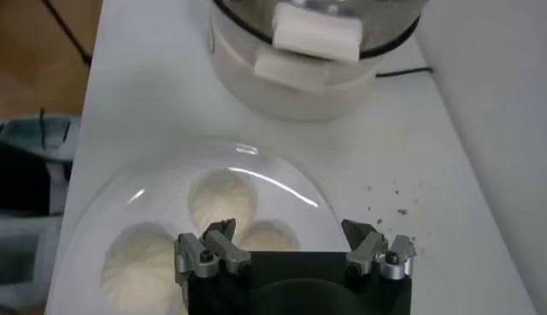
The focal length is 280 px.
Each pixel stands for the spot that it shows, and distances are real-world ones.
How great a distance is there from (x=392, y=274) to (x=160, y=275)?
26.6 cm

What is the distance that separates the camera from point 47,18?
133.0cm

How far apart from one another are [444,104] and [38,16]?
5.768 ft

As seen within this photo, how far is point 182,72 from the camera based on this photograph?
418 mm

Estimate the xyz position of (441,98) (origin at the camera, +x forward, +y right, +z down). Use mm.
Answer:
(455, 270, -98)

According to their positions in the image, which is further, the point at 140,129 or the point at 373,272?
the point at 140,129

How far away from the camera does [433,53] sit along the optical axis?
0.488 metres

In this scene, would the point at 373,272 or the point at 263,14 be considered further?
the point at 263,14

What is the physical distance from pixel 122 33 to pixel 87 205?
0.273 metres

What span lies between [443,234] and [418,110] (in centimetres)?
18.9

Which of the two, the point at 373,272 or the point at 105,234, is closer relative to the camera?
the point at 373,272

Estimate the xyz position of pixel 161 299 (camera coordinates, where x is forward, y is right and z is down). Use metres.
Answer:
(0.307, -0.128, 0.155)

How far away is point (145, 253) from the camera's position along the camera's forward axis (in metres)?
0.319

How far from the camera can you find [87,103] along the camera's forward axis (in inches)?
15.06

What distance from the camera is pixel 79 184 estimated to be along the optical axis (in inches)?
13.48

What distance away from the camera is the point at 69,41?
4.255ft

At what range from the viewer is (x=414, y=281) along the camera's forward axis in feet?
1.144

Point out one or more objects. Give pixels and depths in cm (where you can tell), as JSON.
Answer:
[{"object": "baozi", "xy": [221, 199], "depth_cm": 35.1}, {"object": "cooker", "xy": [315, 59]}]
